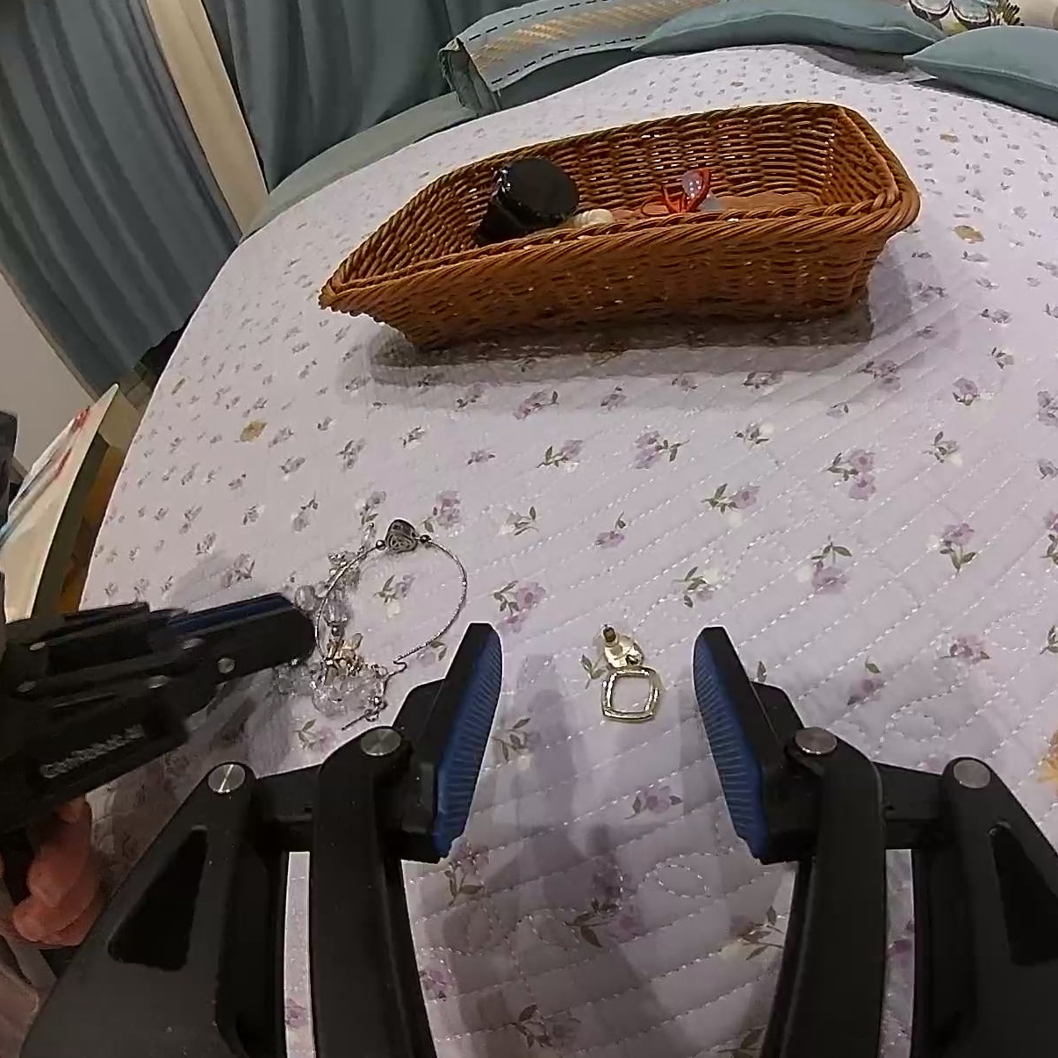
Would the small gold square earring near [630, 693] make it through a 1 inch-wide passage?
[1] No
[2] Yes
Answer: [2]
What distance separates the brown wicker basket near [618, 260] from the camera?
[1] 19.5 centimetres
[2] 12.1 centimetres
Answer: [1]
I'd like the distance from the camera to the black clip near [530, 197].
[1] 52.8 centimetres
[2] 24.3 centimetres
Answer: [2]
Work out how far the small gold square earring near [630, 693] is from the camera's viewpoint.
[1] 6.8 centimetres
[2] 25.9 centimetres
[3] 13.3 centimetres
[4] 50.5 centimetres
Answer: [3]
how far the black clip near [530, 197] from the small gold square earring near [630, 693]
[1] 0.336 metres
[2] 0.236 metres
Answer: [2]
